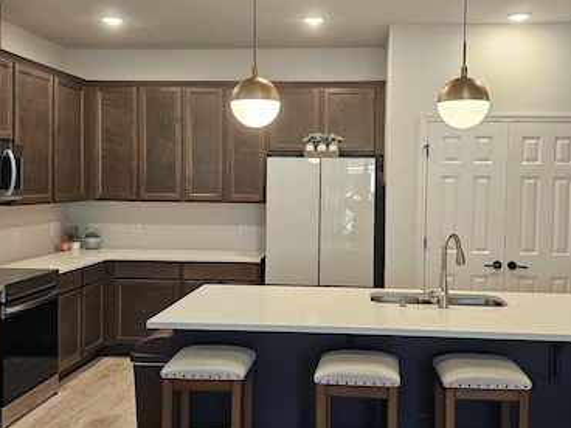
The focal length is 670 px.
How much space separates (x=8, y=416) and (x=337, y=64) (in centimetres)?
384

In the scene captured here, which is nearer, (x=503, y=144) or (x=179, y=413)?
(x=179, y=413)

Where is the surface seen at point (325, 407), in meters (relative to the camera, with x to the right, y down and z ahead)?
(0.17, 0.81, 2.79)

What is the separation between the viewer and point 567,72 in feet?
15.9

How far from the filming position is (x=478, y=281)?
16.2 feet

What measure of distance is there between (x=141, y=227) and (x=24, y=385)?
2259mm

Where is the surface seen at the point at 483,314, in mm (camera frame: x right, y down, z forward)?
(920, 465, 3067)

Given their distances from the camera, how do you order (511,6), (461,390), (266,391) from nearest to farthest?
(461,390), (266,391), (511,6)

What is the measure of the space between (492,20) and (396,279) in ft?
6.64

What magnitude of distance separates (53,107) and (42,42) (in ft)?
2.88

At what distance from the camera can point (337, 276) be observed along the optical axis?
5.28 m

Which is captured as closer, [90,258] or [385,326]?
[385,326]

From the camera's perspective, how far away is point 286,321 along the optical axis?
113 inches

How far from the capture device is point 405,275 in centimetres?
500

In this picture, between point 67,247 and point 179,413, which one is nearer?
point 179,413

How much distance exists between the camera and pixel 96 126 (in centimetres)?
597

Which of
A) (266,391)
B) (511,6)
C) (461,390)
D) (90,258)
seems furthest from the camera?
(90,258)

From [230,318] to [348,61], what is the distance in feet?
12.0

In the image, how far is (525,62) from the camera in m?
4.87

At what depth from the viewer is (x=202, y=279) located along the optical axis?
5538mm

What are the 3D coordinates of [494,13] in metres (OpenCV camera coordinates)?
(1.45, -1.39, 4.56)

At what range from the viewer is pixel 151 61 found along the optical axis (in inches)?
243

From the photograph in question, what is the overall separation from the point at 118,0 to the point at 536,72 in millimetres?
3022
